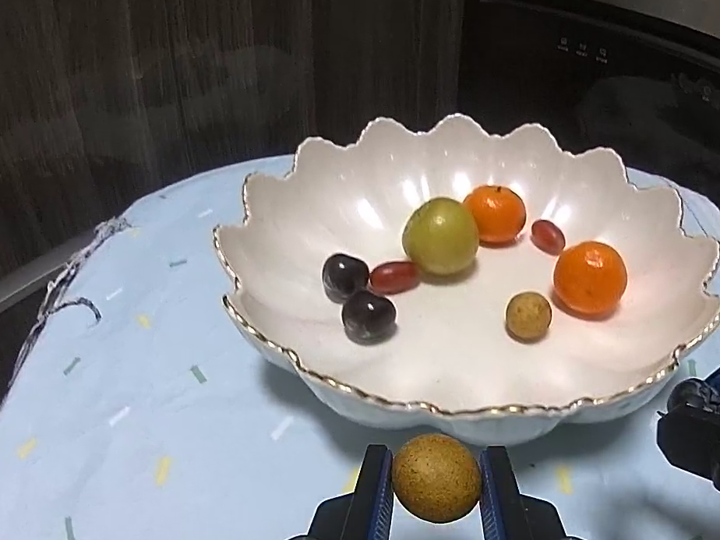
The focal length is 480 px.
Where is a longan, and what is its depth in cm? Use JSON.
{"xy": [436, 478], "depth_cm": 10.9}
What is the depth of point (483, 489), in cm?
11.2
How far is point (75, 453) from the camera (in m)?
0.201
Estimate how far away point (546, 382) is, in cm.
24.7
